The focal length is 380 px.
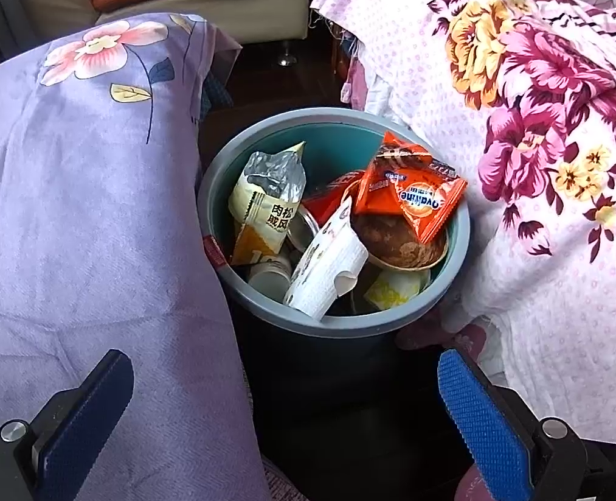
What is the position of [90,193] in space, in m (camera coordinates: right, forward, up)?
(-0.158, 0.239, 0.042)

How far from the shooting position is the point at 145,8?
81.0cm

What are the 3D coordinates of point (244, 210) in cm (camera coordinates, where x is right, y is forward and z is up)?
(-5.5, 31.6, 3.4)

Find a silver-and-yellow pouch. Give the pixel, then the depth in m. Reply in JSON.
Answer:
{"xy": [265, 202], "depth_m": 0.307}

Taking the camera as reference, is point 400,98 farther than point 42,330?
Yes

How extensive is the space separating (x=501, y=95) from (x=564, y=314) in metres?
0.20

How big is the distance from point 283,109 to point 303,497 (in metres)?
1.04

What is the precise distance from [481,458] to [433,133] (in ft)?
1.30

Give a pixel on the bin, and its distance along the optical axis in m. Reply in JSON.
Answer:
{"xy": [231, 147], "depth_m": 0.338}

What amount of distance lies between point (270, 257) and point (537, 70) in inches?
11.70

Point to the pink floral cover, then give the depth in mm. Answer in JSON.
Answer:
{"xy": [596, 159], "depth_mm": 214}

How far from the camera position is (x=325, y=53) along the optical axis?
1.24m

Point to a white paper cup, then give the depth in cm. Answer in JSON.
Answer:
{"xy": [329, 263], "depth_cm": 25.0}

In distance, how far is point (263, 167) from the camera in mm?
330

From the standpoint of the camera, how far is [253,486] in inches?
6.66

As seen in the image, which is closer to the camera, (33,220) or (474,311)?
(33,220)

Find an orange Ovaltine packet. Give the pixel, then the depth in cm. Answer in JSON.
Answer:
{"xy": [411, 196], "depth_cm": 31.9}

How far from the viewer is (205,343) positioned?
20.2cm

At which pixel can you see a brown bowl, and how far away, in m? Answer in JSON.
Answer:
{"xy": [399, 241], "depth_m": 0.343}

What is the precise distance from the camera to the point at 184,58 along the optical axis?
1.271 feet

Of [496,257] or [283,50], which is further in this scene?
[283,50]

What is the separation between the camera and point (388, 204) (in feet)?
1.08

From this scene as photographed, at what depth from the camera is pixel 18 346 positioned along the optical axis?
175 mm
